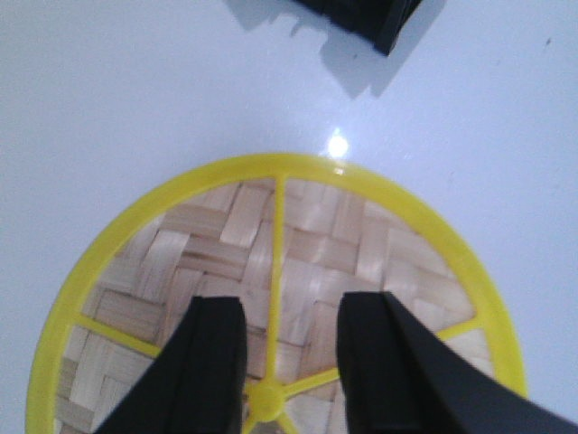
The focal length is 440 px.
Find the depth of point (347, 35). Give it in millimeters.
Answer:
412 millimeters
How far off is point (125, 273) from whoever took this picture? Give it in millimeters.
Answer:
197 millimeters
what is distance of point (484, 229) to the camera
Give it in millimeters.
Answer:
360 millimeters
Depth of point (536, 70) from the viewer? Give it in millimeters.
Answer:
404 millimeters
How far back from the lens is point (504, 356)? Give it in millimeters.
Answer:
193 millimeters
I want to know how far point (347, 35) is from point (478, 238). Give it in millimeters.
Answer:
214 millimeters
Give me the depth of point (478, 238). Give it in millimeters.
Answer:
358 millimeters
